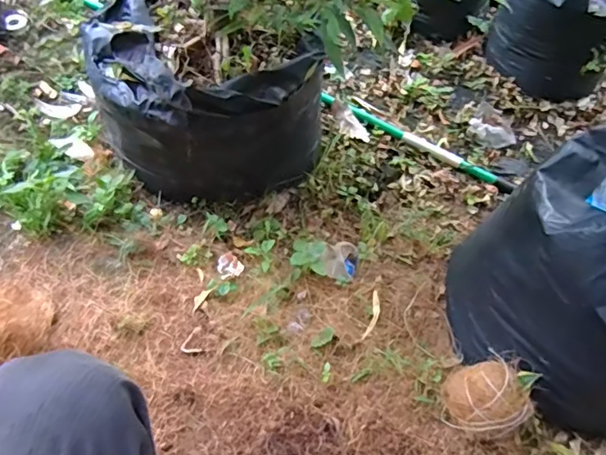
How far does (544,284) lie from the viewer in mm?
590

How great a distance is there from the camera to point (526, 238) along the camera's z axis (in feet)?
2.020

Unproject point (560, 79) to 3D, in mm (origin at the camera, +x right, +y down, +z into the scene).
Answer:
(582, -335, 1158)

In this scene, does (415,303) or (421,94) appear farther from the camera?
(421,94)

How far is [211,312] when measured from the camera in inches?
28.62

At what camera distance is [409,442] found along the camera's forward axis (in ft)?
2.192

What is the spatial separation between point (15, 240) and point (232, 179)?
356 mm

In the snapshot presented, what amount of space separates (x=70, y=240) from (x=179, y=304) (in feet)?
0.696

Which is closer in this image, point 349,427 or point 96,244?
point 349,427

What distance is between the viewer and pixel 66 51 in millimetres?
1072

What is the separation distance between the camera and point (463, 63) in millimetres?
1238

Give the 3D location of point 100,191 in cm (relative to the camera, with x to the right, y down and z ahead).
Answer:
(-32.7, -5.8, 77.8)

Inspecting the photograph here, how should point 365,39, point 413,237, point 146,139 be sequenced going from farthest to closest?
point 365,39, point 413,237, point 146,139

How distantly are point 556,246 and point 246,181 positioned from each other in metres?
0.469

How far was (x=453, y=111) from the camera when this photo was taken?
1128 millimetres

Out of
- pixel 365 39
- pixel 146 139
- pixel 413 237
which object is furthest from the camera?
pixel 365 39

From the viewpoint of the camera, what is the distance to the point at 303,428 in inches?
25.12

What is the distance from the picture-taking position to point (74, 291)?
0.718 metres

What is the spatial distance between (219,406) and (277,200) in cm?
37.4

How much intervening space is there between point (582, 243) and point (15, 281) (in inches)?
29.04

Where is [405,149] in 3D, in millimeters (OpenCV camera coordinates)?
(207, -159, 1024)

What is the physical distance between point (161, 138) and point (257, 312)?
0.293 metres

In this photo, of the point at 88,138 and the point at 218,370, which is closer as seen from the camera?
the point at 218,370
